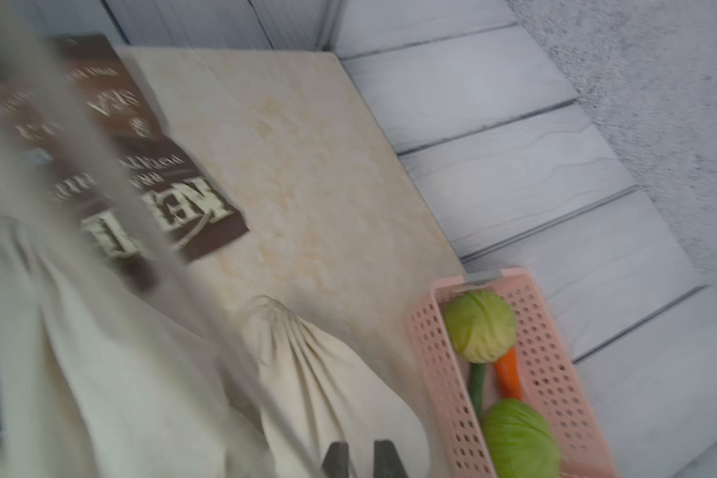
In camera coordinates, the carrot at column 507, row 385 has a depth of 44 centimeters.
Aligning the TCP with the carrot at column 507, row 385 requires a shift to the right.
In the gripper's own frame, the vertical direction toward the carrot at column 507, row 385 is down.
